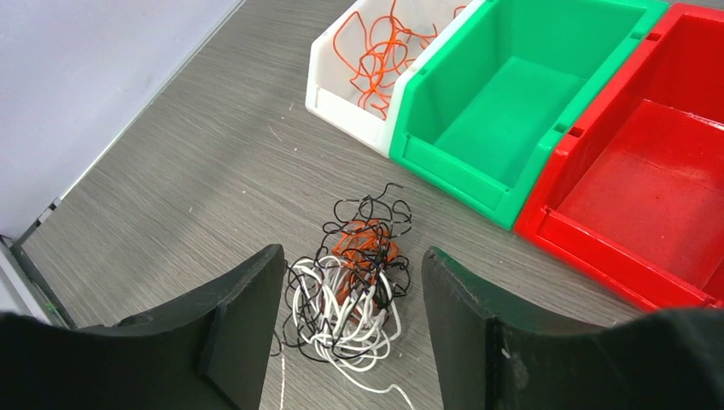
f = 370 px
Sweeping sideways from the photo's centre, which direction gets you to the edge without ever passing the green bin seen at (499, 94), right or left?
Left.
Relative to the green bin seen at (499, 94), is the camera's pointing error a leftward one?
Yes.
